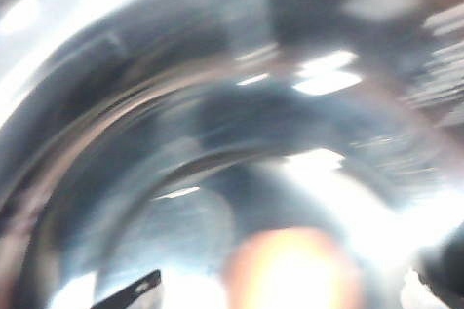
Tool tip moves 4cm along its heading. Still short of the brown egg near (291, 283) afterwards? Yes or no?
No
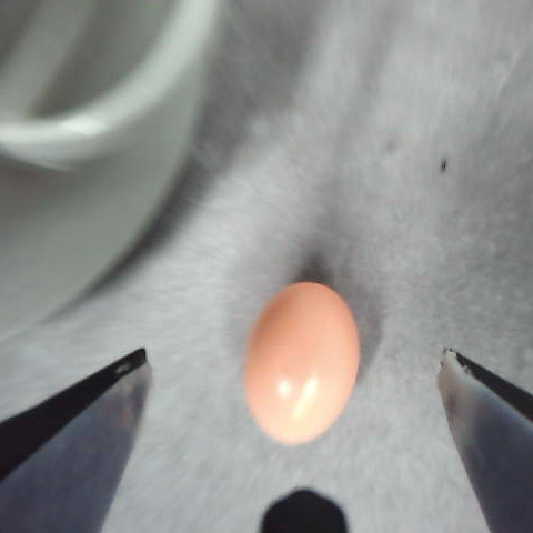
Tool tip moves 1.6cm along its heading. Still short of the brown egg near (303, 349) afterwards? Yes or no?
Yes
